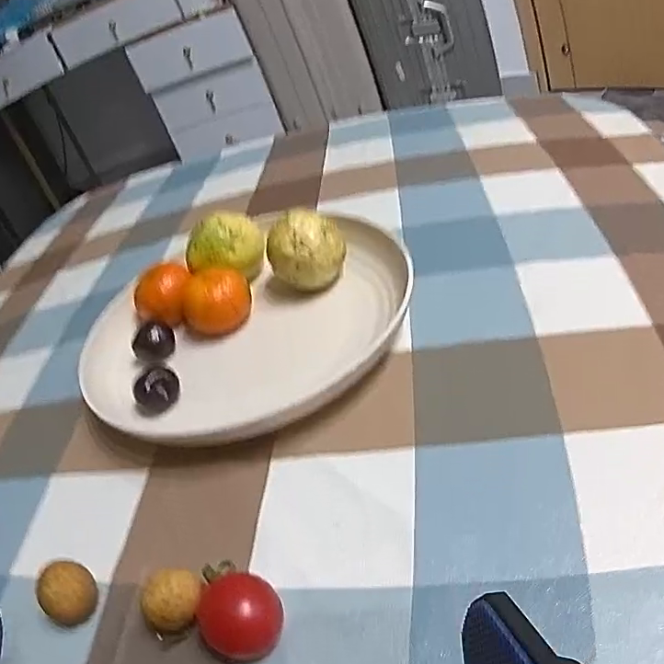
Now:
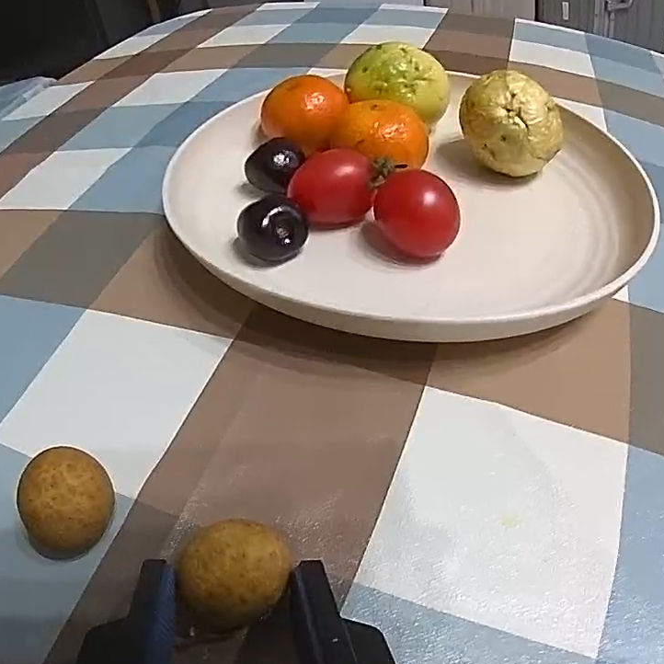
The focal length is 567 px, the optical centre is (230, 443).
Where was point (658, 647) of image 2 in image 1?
[462, 565]
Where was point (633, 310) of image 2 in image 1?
[413, 353]
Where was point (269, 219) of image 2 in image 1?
[150, 385]
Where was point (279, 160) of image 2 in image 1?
[153, 336]
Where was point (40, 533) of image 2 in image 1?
[56, 613]
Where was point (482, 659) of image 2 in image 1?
[335, 607]
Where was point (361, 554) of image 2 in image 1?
[248, 570]
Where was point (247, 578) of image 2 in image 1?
[175, 592]
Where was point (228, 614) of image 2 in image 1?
[172, 617]
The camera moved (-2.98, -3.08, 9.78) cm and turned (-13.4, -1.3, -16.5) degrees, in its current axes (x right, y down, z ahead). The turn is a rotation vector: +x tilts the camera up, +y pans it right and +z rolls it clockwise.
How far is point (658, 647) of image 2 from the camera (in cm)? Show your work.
Match in image 1: (462, 565)
Lens distortion: too large to triangulate
Depth by eye ~ 11.1 cm
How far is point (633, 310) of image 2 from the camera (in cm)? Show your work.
Match in image 1: (413, 353)
Lens distortion: too large to triangulate
Depth by eye ~ 17.1 cm
